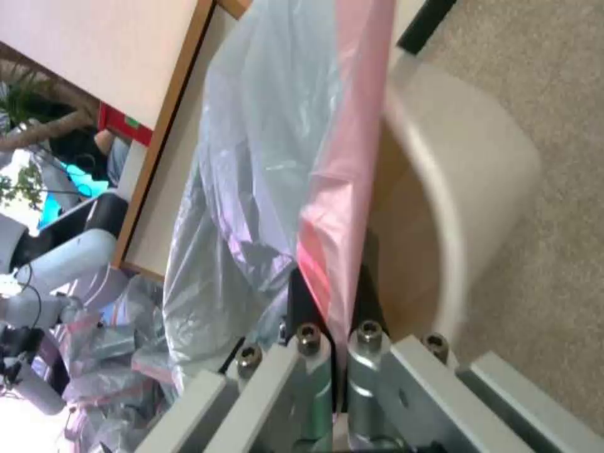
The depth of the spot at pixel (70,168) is 1616 mm.
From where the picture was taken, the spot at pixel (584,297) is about 352 mm away.
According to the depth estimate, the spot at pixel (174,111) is 350 mm from the camera.
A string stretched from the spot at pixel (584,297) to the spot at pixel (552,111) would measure 206 mm.
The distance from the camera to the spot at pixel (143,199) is 421 mm.
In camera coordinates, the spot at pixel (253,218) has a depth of 161 mm.
